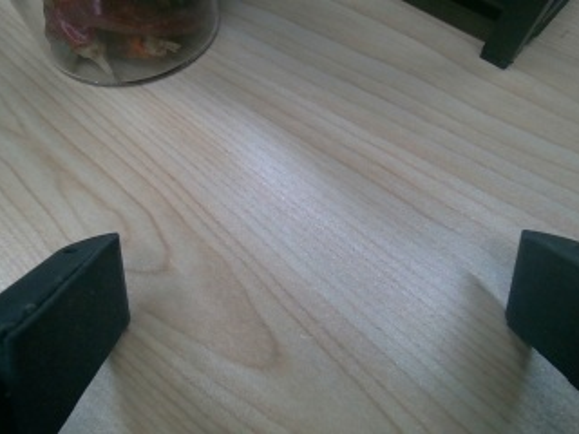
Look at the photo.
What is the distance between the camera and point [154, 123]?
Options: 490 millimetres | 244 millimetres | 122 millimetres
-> 122 millimetres
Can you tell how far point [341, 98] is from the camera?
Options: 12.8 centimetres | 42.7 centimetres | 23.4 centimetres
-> 12.8 centimetres
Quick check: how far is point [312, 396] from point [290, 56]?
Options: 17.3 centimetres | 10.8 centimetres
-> 10.8 centimetres
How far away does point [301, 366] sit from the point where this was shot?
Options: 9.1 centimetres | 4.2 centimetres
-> 9.1 centimetres
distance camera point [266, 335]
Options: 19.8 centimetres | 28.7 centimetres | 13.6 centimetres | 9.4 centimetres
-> 9.4 centimetres
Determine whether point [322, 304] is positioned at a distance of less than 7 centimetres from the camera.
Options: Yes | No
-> No
